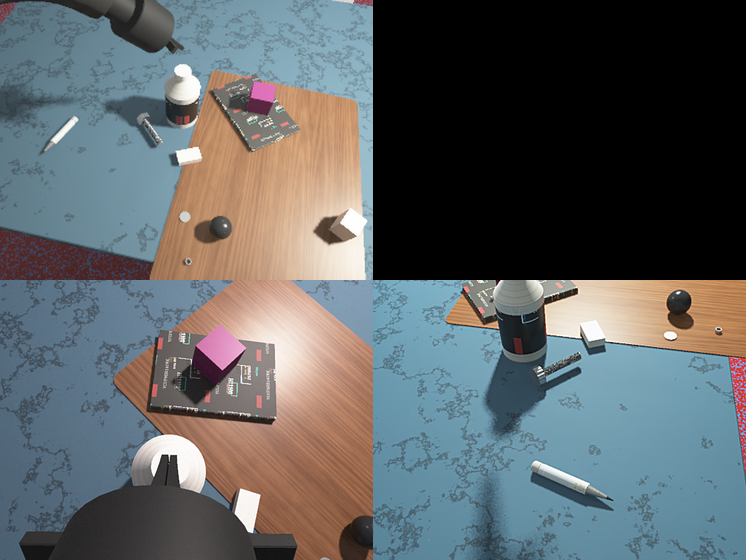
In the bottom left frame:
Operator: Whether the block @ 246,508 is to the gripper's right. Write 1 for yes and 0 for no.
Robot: 1
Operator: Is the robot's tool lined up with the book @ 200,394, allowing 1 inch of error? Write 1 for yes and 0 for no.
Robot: 0
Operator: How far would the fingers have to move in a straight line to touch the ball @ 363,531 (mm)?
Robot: Approx. 293 millimetres
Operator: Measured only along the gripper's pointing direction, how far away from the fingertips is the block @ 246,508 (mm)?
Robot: Approx. 112 millimetres
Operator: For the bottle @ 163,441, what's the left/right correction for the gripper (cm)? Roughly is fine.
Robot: 1 centimetre to the left
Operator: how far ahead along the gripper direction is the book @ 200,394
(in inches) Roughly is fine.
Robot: Approx. 8 inches
